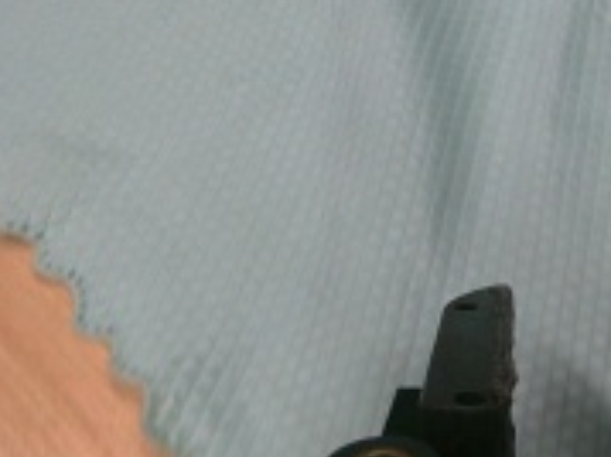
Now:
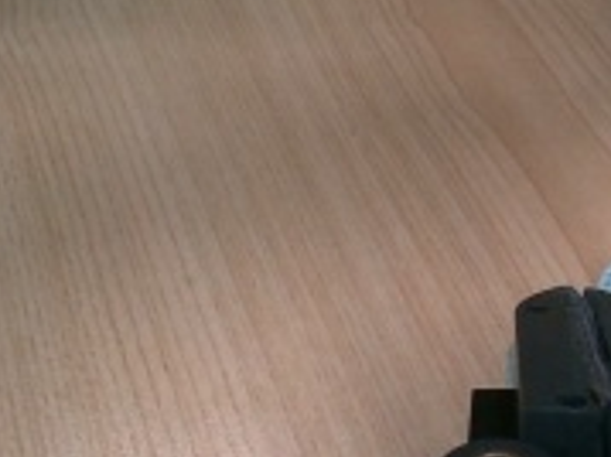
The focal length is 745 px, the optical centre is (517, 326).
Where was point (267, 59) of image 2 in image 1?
out of view
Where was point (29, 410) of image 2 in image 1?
out of view
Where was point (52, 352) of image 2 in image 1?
out of view
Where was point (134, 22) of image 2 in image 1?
out of view
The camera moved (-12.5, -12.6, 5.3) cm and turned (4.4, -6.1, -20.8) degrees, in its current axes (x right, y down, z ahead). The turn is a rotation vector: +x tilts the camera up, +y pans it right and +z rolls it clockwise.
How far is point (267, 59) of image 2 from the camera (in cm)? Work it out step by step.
In image 1: out of view, so can't triangulate
Estimated depth ≈ 16.7 cm
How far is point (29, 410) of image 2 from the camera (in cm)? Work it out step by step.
In image 1: out of view, so can't triangulate
Estimated depth ≈ 12.2 cm
